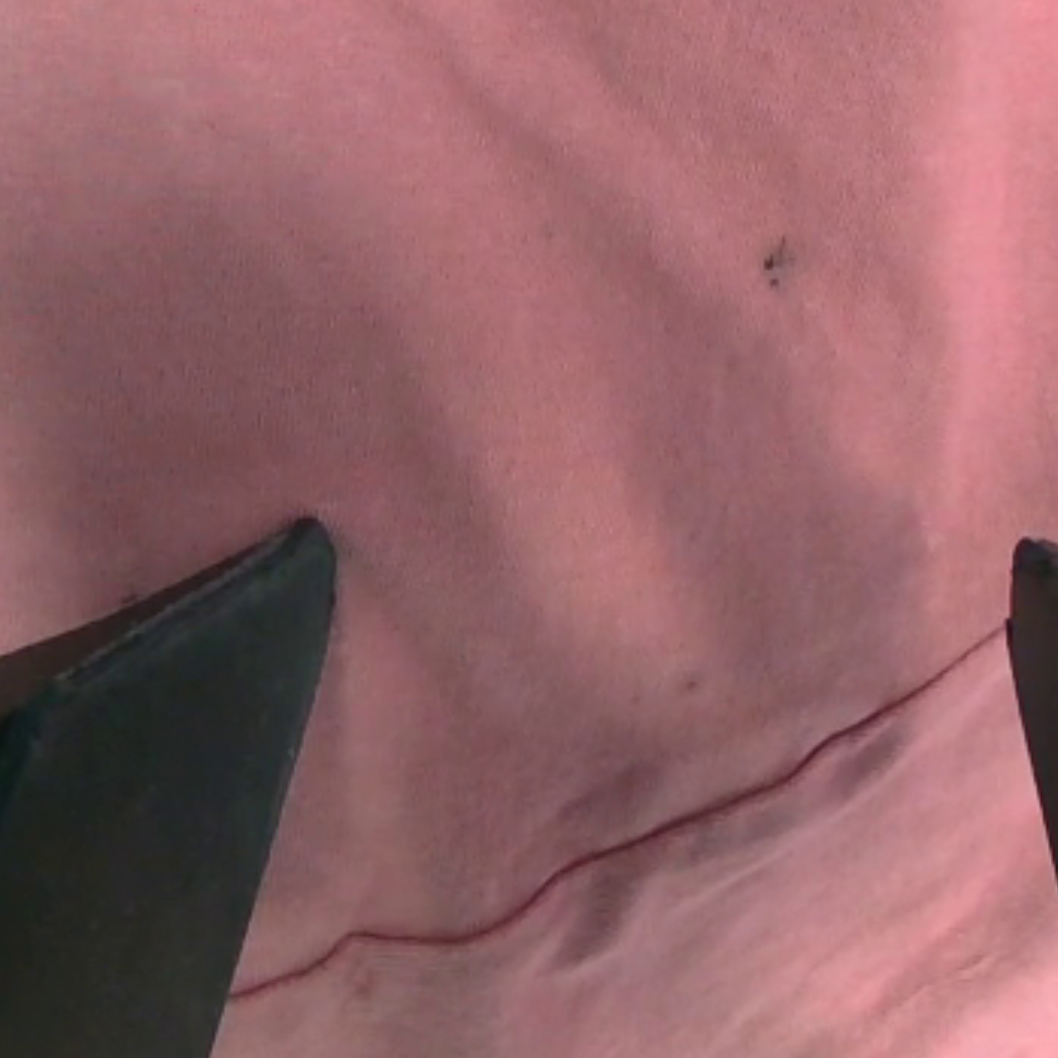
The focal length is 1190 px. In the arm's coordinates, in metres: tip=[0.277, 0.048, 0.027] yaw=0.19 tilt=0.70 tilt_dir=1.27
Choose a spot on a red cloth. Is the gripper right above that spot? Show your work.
Red cloth: at (598, 147)
Going straight down, the gripper lands at: (621, 512)
Offset right in the picture ≈ -0.003 m
Offset up in the picture ≈ 0.049 m
Picture right, in the arm's axes = (cos(yaw), sin(yaw)) = (cos(0.19), sin(0.19)) = (0.982, 0.189)
Picture up, in the arm's axes = (-sin(yaw), cos(yaw)) = (-0.189, 0.982)
Move = offset right × picture right + offset up × picture up = -0.003 × (0.982, 0.189) + 0.049 × (-0.189, 0.982) = (-0.012, 0.048) m
Target = tip + move = (0.277, 0.048) + (-0.012, 0.048) = (0.265, 0.096) m
Distance to move = √((-0.012)² + 0.048²) = 0.049 m
Lined up (within 0.02 m)? 0.049 ≥ 0.02, so no
